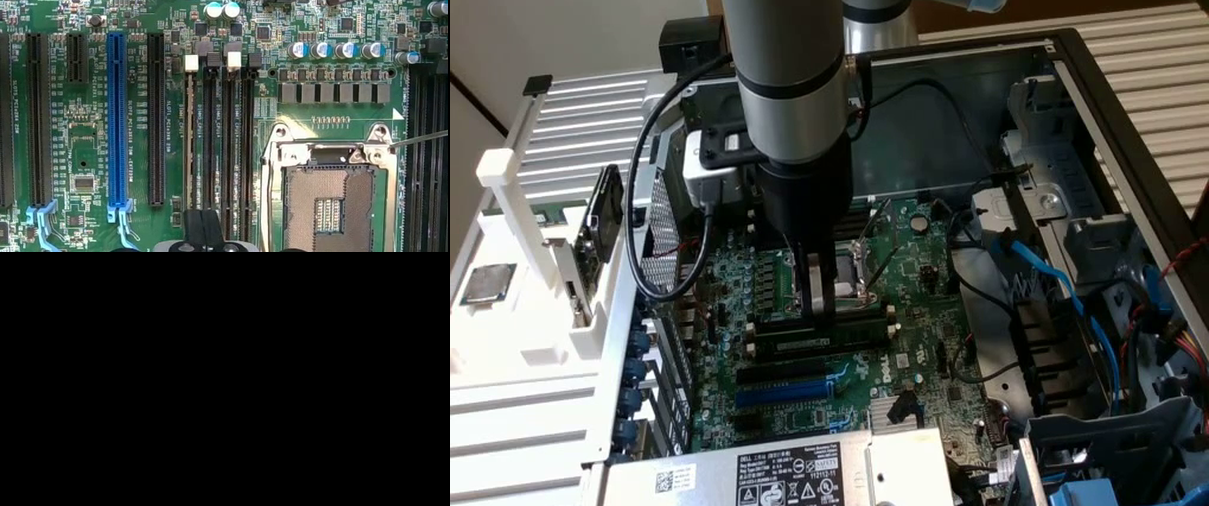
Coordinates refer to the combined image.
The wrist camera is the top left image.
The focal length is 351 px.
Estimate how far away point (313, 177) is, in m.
0.193
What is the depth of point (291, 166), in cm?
19.1
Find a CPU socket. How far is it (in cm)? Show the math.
Location: (331, 205)
Endpoints: (285, 213), (370, 216)
Apparent size = sqrt((370 - 285)^2 + (216 - 213)^2) = 85 px
Actual size: about 4.9 cm
Depth = focal length * actual size / apparent size = 351 * 4.9 / 85 = 20.2 cm
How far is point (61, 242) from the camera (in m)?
0.192
